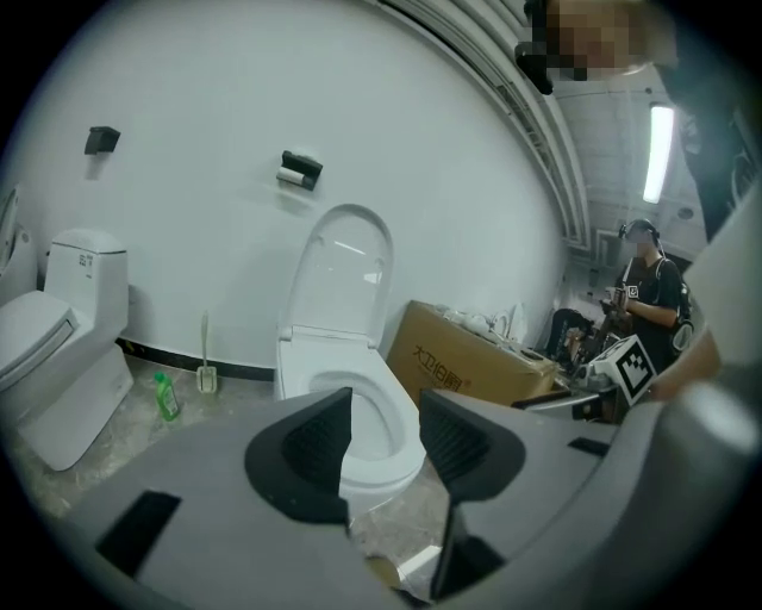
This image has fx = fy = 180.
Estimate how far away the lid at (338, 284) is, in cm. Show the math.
Physical size ≈ 49.0 cm
Edge pixels: (331, 332), (352, 205)
Size in pixels = √((352 - 331)² + (332 - 205)²) = 129 px
Distance = focal length × physical size / size in pixels = 180 × 49.0 / 129 = 68.4 cm
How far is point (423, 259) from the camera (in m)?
1.081
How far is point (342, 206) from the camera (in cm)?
59.1
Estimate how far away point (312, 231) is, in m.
0.549
